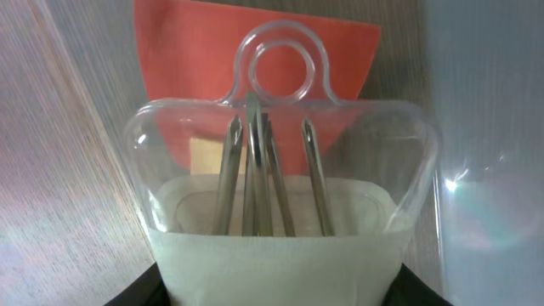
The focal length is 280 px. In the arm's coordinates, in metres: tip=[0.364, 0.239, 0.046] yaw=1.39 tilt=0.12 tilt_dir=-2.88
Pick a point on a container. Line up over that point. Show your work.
Container: pixel (308, 269)
Going straight down, the gripper lands at: (275, 184)
Offset right in the picture ≈ 0.010 m
Offset up in the picture ≈ 0.021 m, after correcting for the viewing angle (in raw pixels, the point is below the landing spot)
Picture right, in the arm's axes = (cos(yaw), sin(yaw)) = (cos(1.39), sin(1.39)) = (0.180, 0.984)
Picture up, in the arm's axes = (-sin(yaw), cos(yaw)) = (-0.984, 0.180)
Move = offset right × picture right + offset up × picture up = 0.010 × (0.180, 0.984) + 0.021 × (-0.984, 0.180) = (-0.019, 0.014) m
Target = tip + move = (0.364, 0.239) + (-0.019, 0.014) = (0.345, 0.253) m
Length of the move = √((-0.019)² + 0.014²) = 0.024 m
Lined up before the move (within 0.02 m)? 0.024 ≥ 0.02, so no
